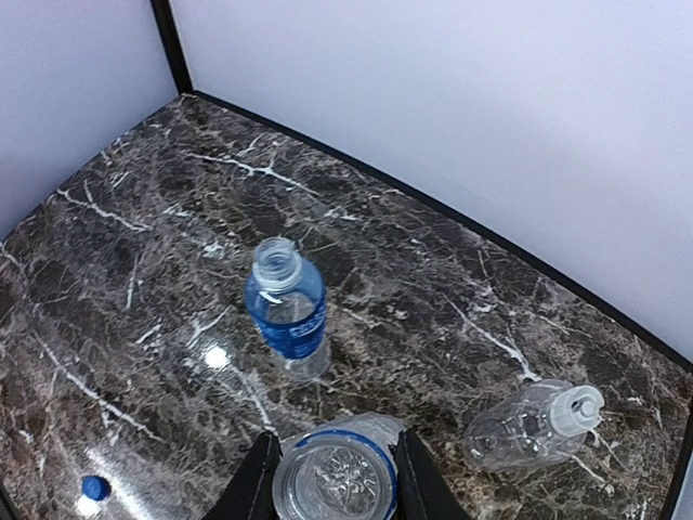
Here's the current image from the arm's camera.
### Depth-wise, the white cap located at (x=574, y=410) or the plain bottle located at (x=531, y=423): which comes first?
the white cap

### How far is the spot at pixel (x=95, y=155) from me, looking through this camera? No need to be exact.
about 66 centimeters

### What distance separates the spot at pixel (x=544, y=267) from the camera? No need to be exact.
about 48 centimeters

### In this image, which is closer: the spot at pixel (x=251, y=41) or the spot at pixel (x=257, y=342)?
the spot at pixel (x=257, y=342)

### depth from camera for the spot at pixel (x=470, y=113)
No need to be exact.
about 41 centimeters

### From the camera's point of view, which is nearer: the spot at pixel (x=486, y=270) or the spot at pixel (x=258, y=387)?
the spot at pixel (x=258, y=387)

